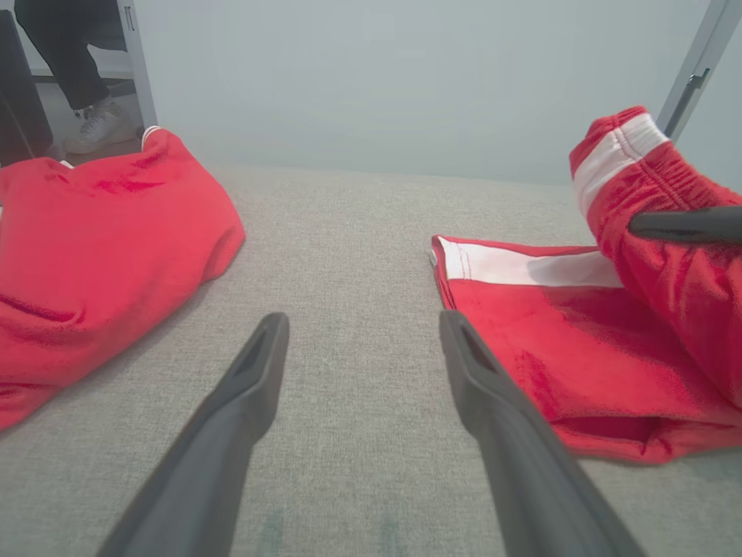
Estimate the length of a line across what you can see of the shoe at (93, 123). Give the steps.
True size: about 15.2 cm
Endpoints: (88, 107), (102, 148)
Apparent size = sqrt((102 - 88)^2 + (148 - 107)^2) = 43 px
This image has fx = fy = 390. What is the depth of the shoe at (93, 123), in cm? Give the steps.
Depth = focal length * true size / apparent size = 390 * 15.2 / 43 = 137.9 cm
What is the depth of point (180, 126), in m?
0.73
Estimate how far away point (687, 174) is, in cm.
17.9
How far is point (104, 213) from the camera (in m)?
0.24
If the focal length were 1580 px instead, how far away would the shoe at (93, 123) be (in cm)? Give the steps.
Depth = focal length * true size / apparent size = 1580 * 15.2 / 43 = 558.5 cm
